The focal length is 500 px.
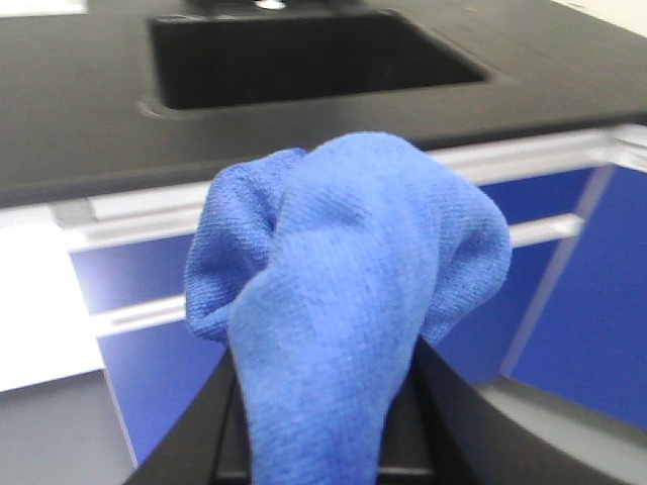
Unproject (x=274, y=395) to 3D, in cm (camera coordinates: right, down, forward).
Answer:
(-0.8, 2.8, 8.2)

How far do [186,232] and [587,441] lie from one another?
1066mm

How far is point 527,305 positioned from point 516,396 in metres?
0.348

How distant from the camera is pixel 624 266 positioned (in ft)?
2.903

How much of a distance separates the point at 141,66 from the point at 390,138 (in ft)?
2.367

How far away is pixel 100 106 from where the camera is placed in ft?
2.057

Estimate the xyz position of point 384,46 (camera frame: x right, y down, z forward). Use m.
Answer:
(0.132, -0.384, 1.072)

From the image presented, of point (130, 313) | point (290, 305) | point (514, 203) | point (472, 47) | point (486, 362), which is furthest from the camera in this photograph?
point (486, 362)

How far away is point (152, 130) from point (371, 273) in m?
0.551

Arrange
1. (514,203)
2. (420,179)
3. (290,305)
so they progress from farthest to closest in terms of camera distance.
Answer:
(514,203) > (420,179) > (290,305)

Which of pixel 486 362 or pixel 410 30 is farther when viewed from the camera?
pixel 486 362

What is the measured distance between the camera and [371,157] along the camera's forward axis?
0.106 meters

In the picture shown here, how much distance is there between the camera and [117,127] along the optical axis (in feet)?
1.918

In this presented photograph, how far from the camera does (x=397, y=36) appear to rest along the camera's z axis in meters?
1.039

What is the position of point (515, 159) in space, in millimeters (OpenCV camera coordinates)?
(280, -99, 734)

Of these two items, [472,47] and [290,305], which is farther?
[472,47]

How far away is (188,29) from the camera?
95.3 centimetres

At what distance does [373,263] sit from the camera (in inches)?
3.57

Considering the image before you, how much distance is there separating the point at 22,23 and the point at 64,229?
515mm

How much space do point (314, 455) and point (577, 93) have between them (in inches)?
32.05

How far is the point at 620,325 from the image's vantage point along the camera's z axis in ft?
3.139

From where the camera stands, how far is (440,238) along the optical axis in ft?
0.361

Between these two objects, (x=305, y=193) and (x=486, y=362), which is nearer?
(x=305, y=193)
